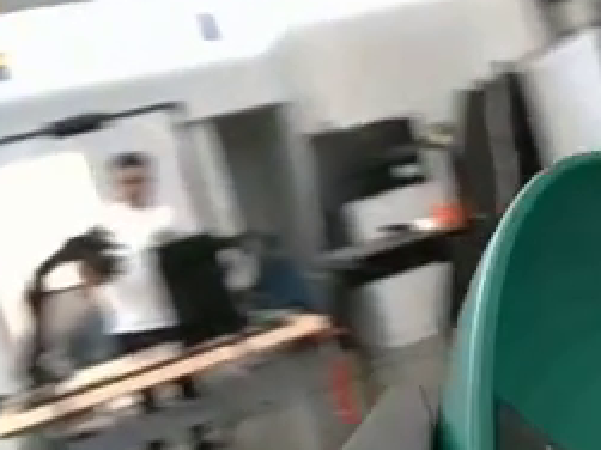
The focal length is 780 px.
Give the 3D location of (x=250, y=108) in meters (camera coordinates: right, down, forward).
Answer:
(-0.261, -0.622, 4.318)

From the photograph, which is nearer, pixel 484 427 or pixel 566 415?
pixel 484 427

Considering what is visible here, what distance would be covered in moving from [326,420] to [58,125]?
212.0 centimetres

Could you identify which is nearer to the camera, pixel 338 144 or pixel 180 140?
pixel 338 144

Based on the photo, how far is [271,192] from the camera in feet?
14.30

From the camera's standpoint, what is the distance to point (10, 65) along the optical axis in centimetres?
428.8

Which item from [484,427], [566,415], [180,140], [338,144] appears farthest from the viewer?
[180,140]

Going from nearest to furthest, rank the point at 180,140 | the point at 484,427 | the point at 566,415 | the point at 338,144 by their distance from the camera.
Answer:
the point at 484,427 → the point at 566,415 → the point at 338,144 → the point at 180,140

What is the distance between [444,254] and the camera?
3280 mm

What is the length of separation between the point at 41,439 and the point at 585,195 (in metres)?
3.33

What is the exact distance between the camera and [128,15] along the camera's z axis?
4310 millimetres

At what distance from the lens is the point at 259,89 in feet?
14.35

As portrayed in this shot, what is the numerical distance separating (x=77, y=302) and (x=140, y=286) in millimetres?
269

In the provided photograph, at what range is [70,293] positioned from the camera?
132.96 inches

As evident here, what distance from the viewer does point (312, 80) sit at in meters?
4.39

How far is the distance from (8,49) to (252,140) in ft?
4.42

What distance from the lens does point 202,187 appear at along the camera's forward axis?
4.33 m

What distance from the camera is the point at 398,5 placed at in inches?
172.35

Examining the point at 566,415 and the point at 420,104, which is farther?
the point at 420,104

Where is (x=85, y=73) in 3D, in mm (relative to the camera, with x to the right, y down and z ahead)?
(-1134, -799, 4315)

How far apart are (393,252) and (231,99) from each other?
1561mm

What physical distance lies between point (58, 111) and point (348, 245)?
6.066ft

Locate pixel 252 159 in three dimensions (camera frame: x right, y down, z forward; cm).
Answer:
(-25.1, -35.3, 434.1)
